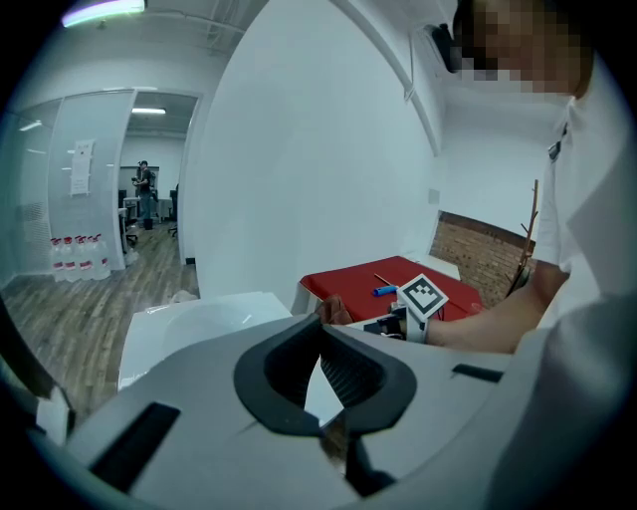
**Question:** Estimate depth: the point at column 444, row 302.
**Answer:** Looks like 0.192 m.

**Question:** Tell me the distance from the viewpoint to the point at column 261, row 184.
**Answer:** 0.407 m.

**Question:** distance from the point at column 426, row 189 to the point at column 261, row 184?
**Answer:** Best guess: 1.938 m.

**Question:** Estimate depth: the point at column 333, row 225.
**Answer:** Looks like 0.675 m.

